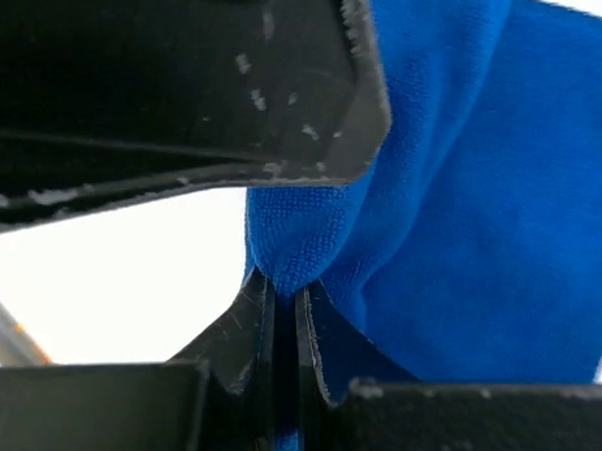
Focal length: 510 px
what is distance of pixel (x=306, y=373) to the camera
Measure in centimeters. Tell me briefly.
Pixel (x=306, y=373) has a depth from the camera of 7.5 cm.
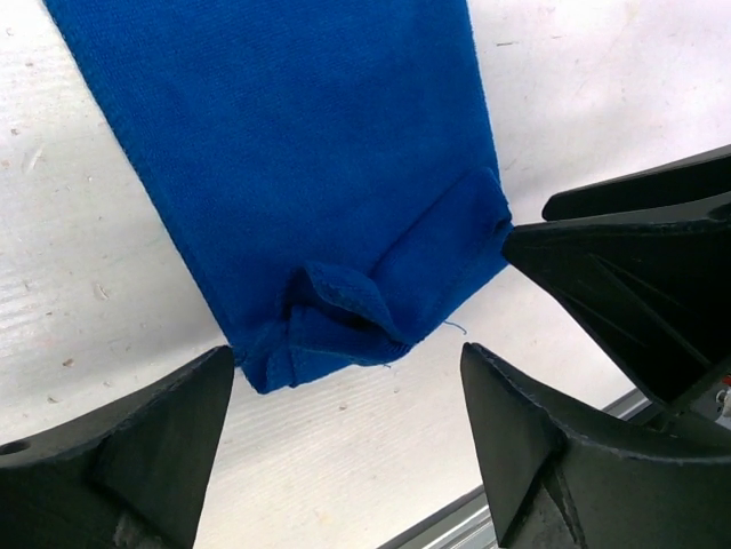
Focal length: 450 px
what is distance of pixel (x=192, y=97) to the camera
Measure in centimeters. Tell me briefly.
Pixel (x=192, y=97) has a depth from the camera of 15.2 cm.
